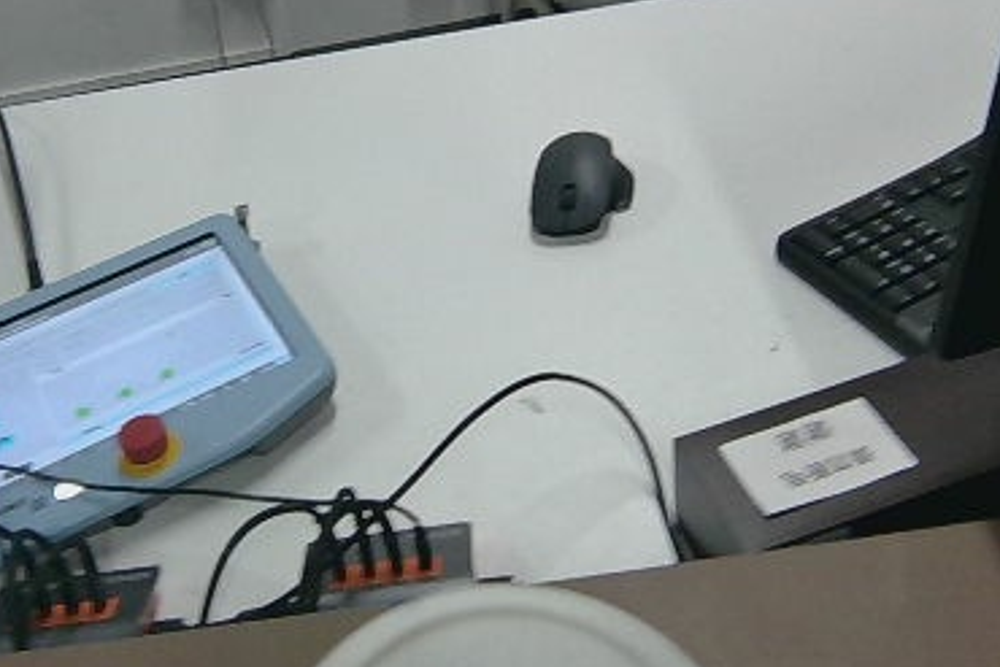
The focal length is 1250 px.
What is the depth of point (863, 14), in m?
1.054
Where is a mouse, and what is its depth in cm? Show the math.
Position in the image: (585, 184)
Edges: (533, 186), (633, 186)
Apparent span = 633 − 533 = 100 px
Physical span ≈ 7.4 cm
Depth = focal length × physical span ÷ apparent span = 1250 × 7.4 ÷ 100 = 92.5 cm
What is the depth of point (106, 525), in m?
0.731
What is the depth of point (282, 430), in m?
0.759
